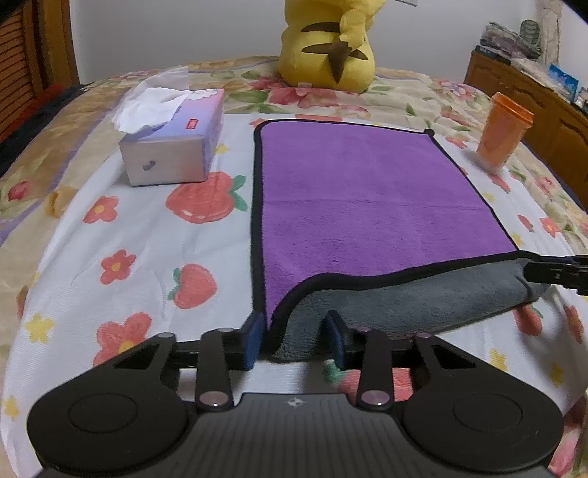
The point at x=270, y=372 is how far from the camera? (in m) Around 0.154m
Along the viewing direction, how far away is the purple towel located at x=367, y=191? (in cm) Around 27.2cm
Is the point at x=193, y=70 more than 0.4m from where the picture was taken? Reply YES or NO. YES
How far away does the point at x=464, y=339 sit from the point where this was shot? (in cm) Around 17.7cm
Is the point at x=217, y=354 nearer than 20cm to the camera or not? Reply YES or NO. YES
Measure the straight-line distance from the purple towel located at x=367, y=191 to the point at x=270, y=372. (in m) Around 0.202m
